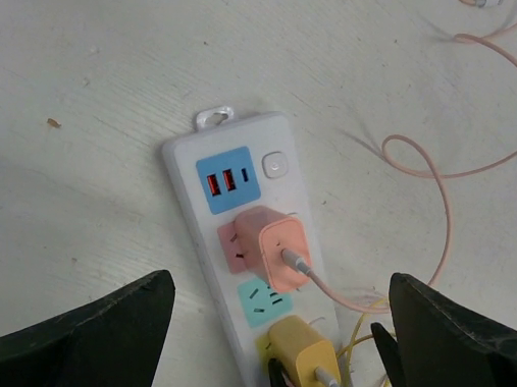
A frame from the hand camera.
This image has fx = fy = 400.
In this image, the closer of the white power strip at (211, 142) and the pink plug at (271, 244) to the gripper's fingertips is the pink plug.
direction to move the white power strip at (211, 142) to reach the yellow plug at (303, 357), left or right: right
